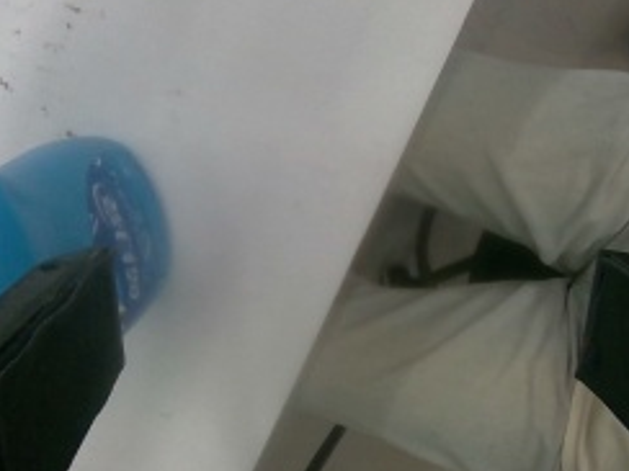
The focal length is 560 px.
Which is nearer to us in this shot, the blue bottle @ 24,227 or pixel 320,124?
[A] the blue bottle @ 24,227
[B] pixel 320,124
A
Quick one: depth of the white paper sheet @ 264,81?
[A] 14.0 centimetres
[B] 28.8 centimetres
B
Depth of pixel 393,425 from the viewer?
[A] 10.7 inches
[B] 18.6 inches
B
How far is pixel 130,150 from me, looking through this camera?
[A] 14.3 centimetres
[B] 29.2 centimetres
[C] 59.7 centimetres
B
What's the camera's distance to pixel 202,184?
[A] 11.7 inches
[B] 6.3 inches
A
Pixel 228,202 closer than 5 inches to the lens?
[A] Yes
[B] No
B
